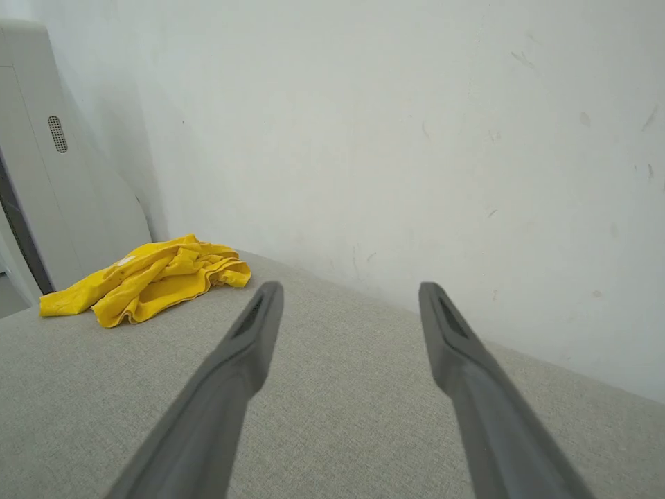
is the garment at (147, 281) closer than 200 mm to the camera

No

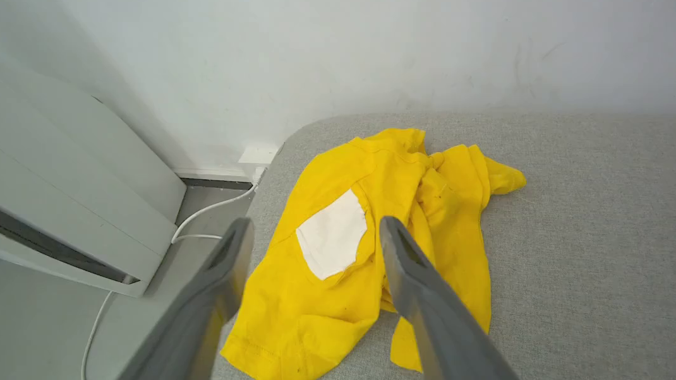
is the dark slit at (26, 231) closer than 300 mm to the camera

No

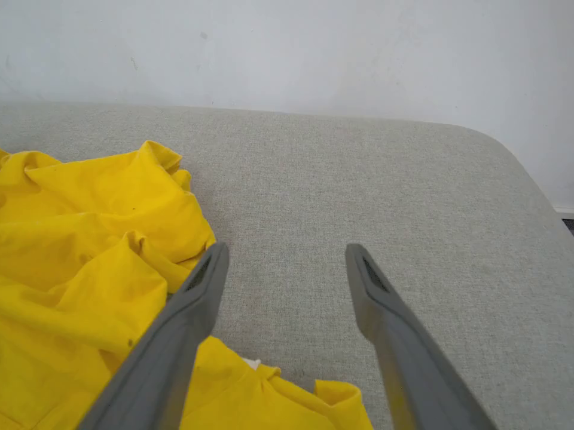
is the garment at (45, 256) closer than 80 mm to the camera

No

